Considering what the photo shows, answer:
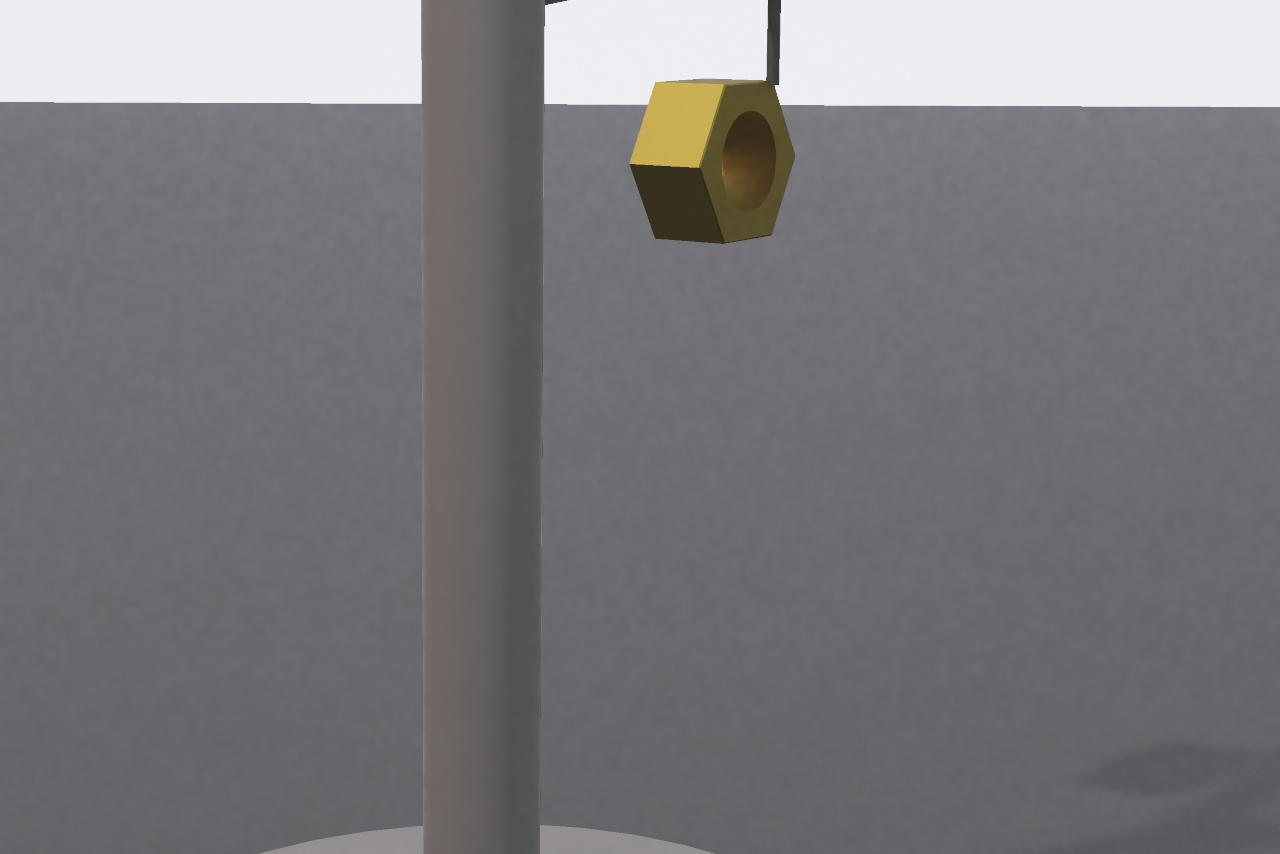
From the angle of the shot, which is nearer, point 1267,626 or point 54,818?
point 54,818

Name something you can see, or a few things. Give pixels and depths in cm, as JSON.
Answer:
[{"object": "nut", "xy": [693, 160], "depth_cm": 48.9}]

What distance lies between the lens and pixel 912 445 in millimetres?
1064

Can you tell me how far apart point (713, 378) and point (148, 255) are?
701 mm

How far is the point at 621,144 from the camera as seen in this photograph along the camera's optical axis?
3.347 meters

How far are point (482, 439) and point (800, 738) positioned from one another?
0.753ft

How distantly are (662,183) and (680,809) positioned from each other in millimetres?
161

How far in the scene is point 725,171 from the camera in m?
0.518

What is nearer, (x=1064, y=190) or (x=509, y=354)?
(x=509, y=354)

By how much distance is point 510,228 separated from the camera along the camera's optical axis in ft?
1.397

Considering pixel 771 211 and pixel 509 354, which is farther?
pixel 771 211

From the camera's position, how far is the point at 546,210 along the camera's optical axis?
7.403 feet

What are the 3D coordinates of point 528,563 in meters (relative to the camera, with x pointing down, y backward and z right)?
(0.024, -0.439, -0.020)

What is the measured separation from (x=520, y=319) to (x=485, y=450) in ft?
0.078

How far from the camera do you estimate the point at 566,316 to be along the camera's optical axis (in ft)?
4.888

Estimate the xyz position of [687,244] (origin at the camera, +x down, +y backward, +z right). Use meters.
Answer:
(-0.145, -1.951, 0.038)

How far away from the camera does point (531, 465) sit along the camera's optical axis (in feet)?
1.431

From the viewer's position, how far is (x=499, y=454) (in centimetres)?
43.2
